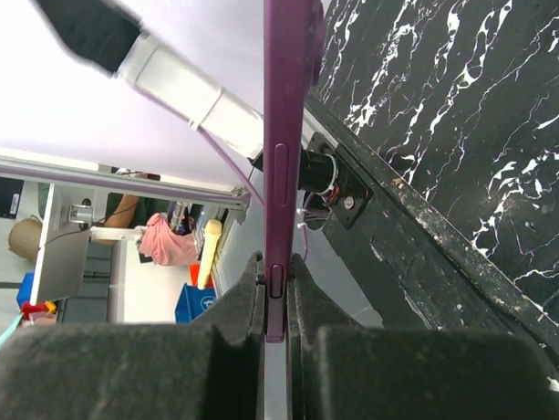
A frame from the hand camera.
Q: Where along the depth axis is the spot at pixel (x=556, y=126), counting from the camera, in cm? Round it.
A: ~30 cm
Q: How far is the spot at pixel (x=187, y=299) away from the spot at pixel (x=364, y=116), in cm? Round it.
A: ~215 cm
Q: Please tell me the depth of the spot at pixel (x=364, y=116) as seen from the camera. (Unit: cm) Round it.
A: ~53 cm
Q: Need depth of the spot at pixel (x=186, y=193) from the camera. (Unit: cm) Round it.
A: ~84 cm
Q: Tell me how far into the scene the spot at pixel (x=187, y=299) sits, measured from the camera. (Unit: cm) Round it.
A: ~240 cm
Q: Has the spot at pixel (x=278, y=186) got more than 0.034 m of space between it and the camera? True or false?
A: True
